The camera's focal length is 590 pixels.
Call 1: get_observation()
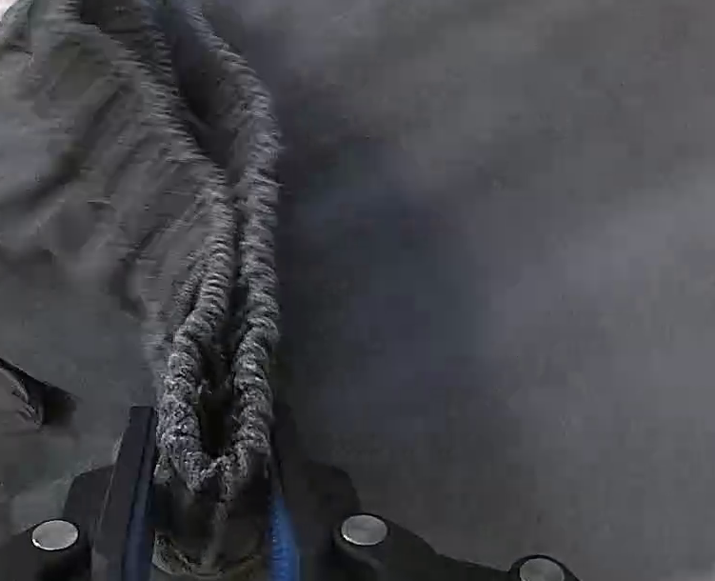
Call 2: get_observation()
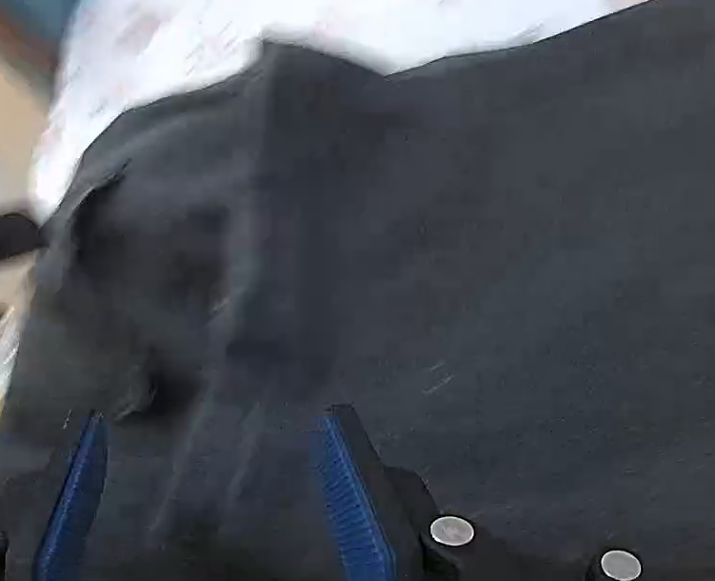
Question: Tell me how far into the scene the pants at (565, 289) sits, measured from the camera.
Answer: 23.2 centimeters.

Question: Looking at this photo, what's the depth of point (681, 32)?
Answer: 25.0 centimeters.

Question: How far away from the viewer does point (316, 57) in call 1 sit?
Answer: 20.6 centimeters.

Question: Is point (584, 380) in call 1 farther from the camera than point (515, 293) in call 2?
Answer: No.

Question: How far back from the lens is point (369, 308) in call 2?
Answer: 24.3 centimeters.

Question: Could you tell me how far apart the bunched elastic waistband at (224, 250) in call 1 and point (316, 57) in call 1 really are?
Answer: 11.3 centimeters.

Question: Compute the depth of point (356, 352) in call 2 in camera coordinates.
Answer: 23.5 centimeters.

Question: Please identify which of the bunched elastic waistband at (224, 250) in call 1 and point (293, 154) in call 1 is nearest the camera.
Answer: The bunched elastic waistband at (224, 250) in call 1.

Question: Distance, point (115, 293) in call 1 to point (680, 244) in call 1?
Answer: 15.3 centimeters.

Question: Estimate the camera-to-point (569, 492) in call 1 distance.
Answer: 14.8 centimeters.

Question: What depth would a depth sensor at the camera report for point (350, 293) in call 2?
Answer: 24.4 centimeters.

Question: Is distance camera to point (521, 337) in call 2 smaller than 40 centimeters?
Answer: Yes.

